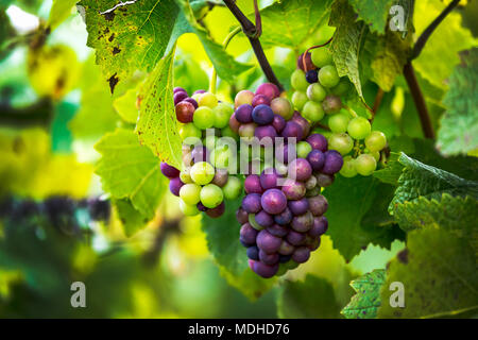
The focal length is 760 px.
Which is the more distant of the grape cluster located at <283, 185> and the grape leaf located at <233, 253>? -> The grape leaf
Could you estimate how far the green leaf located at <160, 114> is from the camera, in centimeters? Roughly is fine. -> 39 cm
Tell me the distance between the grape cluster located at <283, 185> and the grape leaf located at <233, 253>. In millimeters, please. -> 114 mm
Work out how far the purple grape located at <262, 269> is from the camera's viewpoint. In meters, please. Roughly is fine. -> 0.40 m
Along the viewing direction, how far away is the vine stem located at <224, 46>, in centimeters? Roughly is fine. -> 41 cm
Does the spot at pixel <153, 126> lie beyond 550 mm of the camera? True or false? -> False
